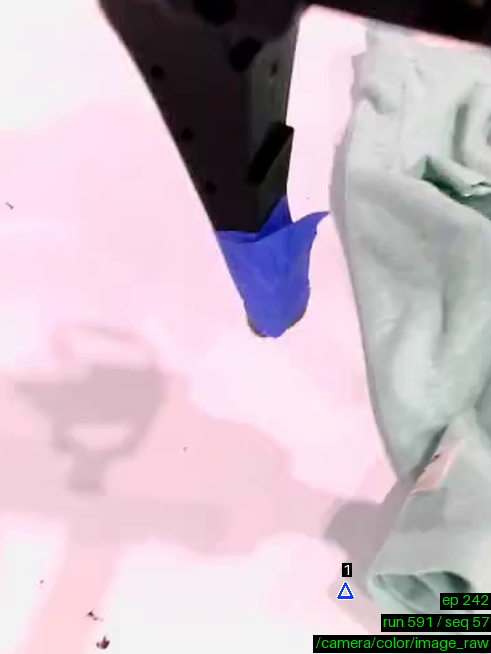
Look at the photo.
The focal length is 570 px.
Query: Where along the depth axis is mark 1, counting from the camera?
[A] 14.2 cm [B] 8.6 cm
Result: [A] 14.2 cm
